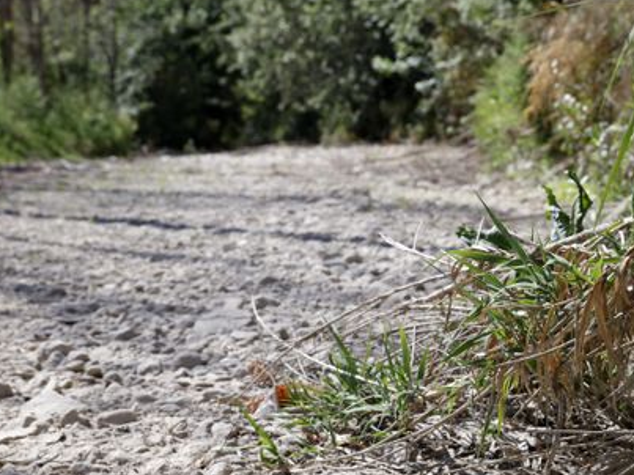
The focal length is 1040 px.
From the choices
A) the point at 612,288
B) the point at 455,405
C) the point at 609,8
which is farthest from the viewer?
the point at 609,8

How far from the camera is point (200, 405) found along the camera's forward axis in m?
2.92

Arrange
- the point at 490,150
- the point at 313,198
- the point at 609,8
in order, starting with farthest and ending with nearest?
the point at 490,150 → the point at 313,198 → the point at 609,8

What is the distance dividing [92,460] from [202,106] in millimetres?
23439

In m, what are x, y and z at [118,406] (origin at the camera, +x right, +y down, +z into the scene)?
(-0.56, 0.48, 3.01)

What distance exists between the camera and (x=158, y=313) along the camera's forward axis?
4246 mm

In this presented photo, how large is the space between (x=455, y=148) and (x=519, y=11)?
398cm

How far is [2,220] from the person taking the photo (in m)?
7.37

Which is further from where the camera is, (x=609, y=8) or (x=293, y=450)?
(x=609, y=8)

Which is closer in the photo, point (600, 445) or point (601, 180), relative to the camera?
point (600, 445)

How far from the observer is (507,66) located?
10390 mm

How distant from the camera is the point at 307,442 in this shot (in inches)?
93.5

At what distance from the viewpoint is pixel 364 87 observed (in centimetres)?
1935

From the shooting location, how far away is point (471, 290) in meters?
2.36

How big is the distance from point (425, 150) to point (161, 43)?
11.7 metres

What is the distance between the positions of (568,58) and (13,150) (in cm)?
783

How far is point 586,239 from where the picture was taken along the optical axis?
219 cm

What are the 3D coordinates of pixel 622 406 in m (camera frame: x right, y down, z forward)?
(0.59, 0.33, 2.01)

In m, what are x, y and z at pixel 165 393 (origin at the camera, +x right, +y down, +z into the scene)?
(-0.44, 0.46, 3.09)

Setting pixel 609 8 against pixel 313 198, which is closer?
pixel 609 8

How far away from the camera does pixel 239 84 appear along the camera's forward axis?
23.1 meters

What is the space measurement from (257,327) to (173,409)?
91 cm

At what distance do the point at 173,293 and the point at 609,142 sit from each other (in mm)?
3554
